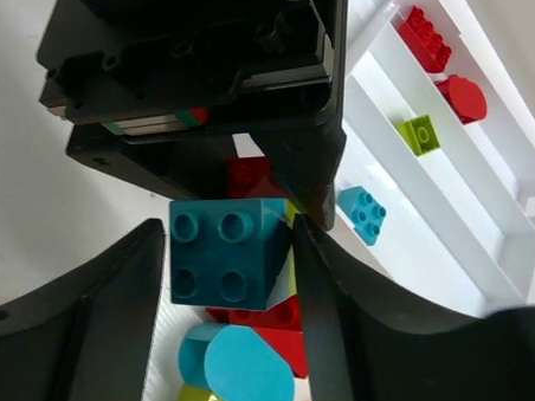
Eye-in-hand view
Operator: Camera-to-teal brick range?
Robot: approximately 13.3 centimeters
